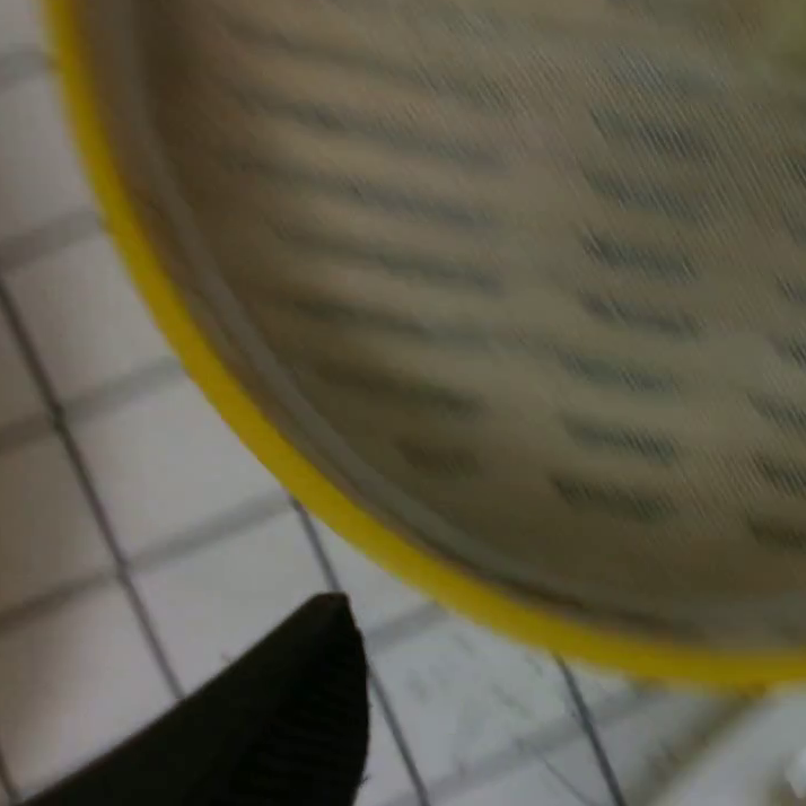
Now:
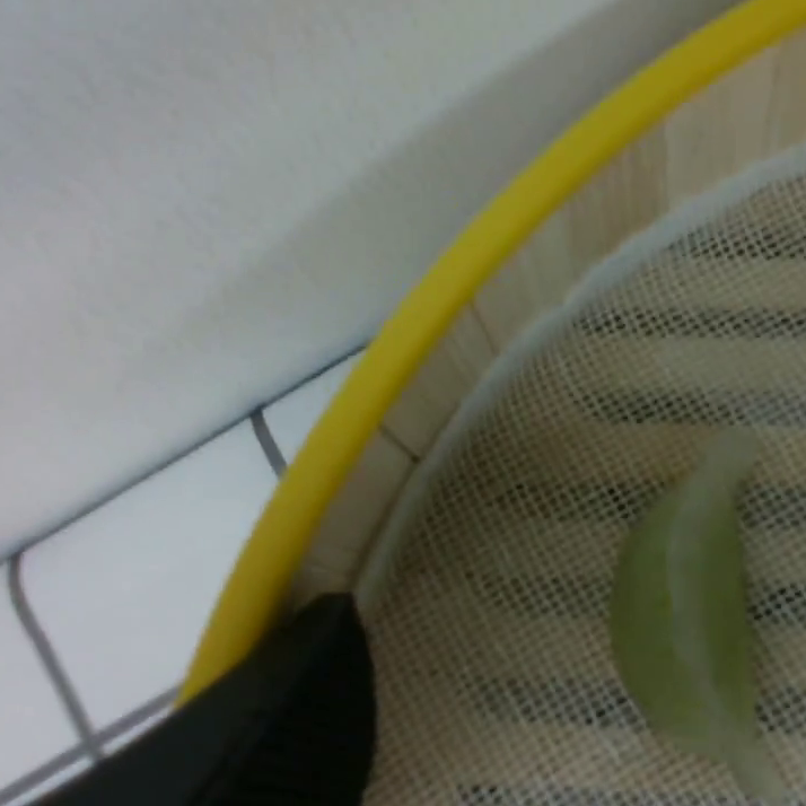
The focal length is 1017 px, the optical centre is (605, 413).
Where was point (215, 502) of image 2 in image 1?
out of view
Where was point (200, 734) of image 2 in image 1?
on the gripper
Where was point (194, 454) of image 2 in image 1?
out of view
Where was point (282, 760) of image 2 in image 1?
on the gripper
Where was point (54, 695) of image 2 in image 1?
out of view
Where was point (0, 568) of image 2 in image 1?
out of view
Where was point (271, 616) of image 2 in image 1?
on the gripper
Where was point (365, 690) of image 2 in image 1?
on the gripper
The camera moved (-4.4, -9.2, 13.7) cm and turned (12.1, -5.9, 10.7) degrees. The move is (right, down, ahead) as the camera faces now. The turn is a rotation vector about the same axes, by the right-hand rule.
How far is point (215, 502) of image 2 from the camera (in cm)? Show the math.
In image 1: out of view, so can't triangulate
Depth ~ 16.9 cm
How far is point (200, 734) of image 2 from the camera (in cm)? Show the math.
In image 1: it moves with the camera, so can't triangulate
Depth ~ 8.4 cm
